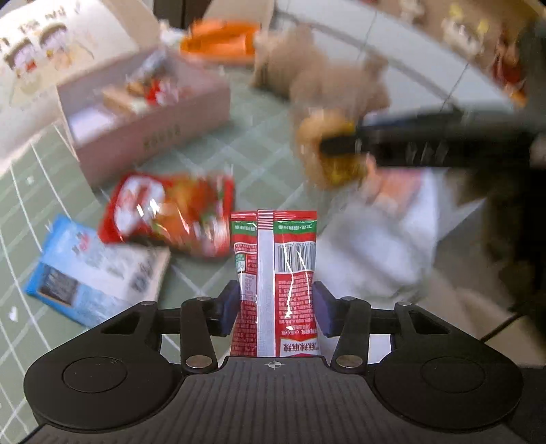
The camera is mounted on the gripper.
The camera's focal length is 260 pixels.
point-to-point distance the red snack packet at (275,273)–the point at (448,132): 4.5 inches
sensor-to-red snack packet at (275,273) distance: 5.6 inches
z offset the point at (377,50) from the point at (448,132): 28.4 inches
